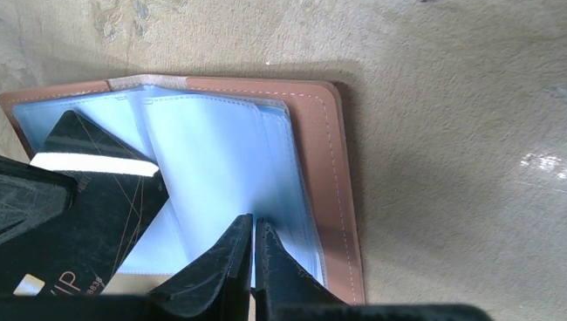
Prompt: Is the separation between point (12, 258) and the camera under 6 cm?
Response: No

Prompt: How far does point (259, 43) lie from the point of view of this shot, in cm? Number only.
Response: 11.6

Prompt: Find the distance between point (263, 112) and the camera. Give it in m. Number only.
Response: 0.117

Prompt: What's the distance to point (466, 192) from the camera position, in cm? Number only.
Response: 10.6

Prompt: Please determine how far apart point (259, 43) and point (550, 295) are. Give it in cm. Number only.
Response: 11.3

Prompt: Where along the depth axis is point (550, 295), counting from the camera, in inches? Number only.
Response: 4.2

